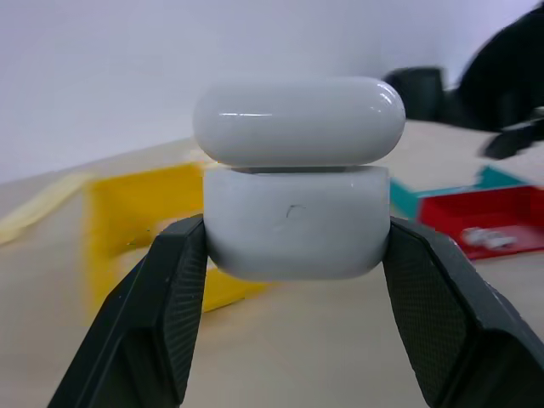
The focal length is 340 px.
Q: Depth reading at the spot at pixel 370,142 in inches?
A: 3.1 in
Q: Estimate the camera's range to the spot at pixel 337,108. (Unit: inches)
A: 3.0 in
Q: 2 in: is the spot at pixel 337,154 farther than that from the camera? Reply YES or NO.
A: YES
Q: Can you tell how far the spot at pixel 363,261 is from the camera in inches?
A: 3.3 in
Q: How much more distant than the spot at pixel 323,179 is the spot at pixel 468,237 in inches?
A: 9.3 in
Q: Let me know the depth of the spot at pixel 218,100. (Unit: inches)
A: 3.1 in
